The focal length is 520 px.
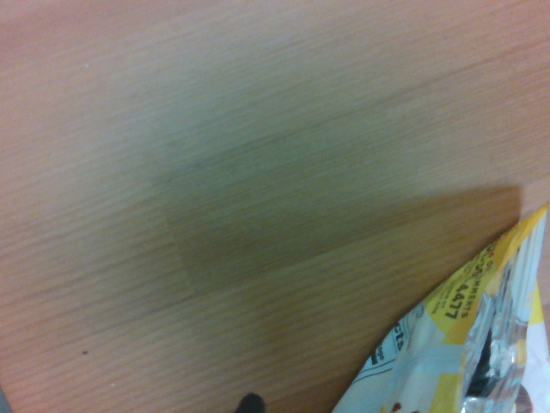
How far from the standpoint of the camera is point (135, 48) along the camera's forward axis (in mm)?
144

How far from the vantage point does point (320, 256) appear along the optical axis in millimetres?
159

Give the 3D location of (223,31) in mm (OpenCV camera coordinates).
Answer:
(-14, -47, 145)

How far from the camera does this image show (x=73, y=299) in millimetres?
154

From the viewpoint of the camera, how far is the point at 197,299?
0.158m

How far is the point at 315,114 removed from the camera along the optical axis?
15.1 cm

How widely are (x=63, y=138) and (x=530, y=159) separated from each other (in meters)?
0.137

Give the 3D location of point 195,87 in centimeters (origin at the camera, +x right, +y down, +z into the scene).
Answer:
(-2.3, -3.2, 14.7)

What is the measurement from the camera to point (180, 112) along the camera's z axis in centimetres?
14.8

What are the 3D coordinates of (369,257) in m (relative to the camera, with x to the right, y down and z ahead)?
(0.029, 0.017, 0.160)

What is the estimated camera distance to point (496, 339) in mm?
132

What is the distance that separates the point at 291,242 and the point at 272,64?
52mm

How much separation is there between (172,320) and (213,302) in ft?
0.044

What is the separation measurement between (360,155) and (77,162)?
0.081 m

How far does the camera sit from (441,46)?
0.151m

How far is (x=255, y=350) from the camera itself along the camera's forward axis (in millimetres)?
161

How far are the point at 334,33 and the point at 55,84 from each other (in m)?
0.079

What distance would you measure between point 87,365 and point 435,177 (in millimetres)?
118
